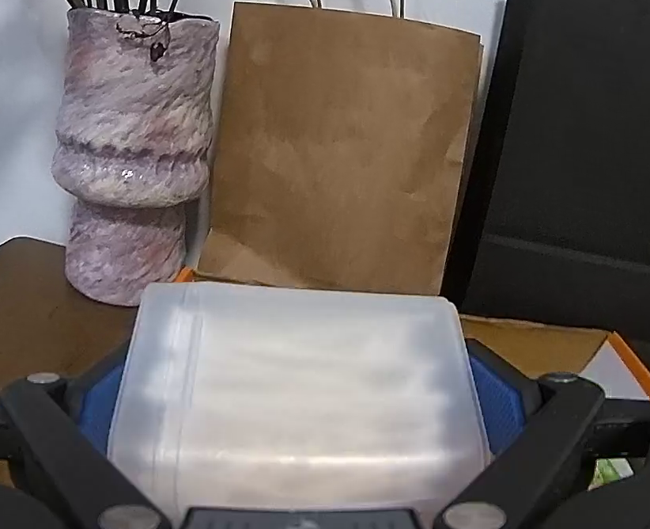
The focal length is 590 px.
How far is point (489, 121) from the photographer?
1.509ft

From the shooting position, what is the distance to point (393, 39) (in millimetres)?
428

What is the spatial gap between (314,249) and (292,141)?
8.8cm

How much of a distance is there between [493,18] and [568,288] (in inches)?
9.28

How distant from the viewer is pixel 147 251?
1.547 feet

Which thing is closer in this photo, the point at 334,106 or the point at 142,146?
the point at 142,146

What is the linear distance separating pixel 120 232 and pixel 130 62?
0.14 meters

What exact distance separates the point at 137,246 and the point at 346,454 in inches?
15.76

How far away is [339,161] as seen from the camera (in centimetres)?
45.7

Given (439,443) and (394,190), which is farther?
(394,190)

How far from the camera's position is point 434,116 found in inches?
17.41

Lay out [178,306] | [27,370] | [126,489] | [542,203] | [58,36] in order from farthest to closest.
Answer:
[58,36] → [542,203] → [27,370] → [178,306] → [126,489]

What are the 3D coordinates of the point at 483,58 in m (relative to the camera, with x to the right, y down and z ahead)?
(0.138, -0.174, 0.472)

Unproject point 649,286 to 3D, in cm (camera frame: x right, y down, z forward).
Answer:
(25.5, 2.3, 41.5)

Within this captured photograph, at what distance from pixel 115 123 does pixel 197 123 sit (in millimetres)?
68

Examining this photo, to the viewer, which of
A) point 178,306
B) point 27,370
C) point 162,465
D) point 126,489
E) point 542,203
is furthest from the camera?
point 542,203

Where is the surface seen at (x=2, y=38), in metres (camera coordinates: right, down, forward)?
(-0.339, -0.230, 0.520)

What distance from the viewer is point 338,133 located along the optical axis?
1.486 ft

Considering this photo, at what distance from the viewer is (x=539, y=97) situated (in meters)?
0.38

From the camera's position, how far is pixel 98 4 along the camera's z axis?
0.38 meters

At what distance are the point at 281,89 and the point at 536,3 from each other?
0.21 meters

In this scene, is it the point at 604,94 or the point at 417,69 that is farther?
the point at 417,69

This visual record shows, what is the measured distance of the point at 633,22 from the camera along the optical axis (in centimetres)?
35.6
